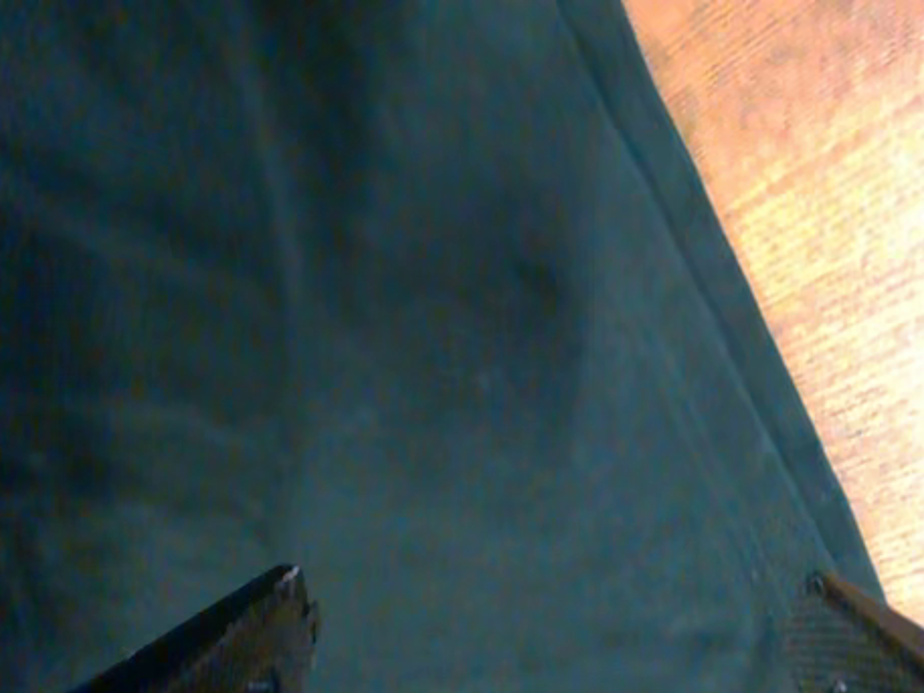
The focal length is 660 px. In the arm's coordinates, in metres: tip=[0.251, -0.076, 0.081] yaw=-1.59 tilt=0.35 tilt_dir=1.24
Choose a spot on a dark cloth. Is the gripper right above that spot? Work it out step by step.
Dark cloth: pixel (314, 304)
Where the gripper would land: (664, 388)
Offset right in the image ≈ -0.113 m
Offset up in the image ≈ 0.014 m
Image right, in the arm's axes = (cos(yaw), sin(yaw)) = (cos(-1.59), sin(-1.59)) = (-0.019, -1.000)
Image up, in the arm's axes = (-sin(yaw), cos(yaw)) = (1.000, -0.019)
Move = offset right * image right + offset up * image up = -0.113 * (-0.019, -1.000) + 0.014 * (1.000, -0.019) = (0.016, 0.113) m
New position = tip + move = (0.251, -0.076) + (0.016, 0.113) = (0.267, 0.037) m
Distance to move = sqrt(0.016^2 + 0.113^2) = 0.114 m
Lined up (within 0.02 m)? 0.114 >= 0.02, so no
